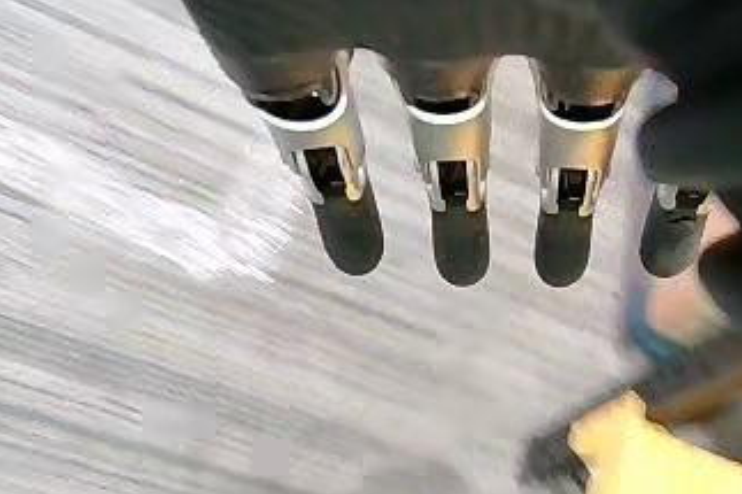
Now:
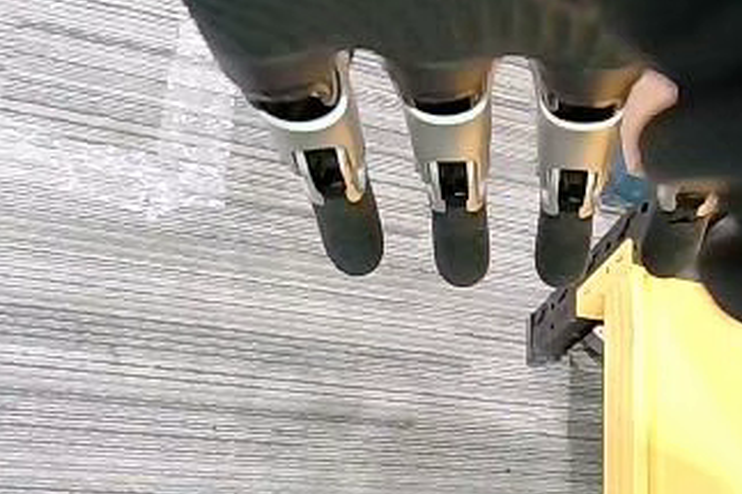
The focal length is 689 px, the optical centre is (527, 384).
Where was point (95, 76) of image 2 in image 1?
[179, 138]
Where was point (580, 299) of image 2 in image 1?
[578, 434]
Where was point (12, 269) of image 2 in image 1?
[46, 294]
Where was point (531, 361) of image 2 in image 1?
[520, 481]
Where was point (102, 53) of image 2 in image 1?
[192, 120]
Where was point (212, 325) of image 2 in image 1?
[220, 383]
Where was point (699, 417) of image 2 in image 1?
out of view
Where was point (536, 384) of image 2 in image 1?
out of view
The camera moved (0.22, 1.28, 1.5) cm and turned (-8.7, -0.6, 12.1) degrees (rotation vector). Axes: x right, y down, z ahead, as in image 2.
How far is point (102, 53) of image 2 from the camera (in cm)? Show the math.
Match in image 1: (192, 120)
Lens distortion: small
Corrected for the turn = (192, 120) rotated by (8.7, 0.6, -12.1) degrees = (117, 77)
Shift in y = 77 − 53 = 24 px
Pixels from centre = 77 − 384 = -307 px
Depth = (focal length × move down − pixels from centre × move ahead) / shift = (689 × 1.28 − (-307) × 1.5) / 24 = (881.92 − (-460.5)) / 24 = 1342.42 / 24 = 55.9 cm
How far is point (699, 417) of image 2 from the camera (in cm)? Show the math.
Match in image 1: out of view, so can't triangulate
Depth by eye ≈ 41.7 cm
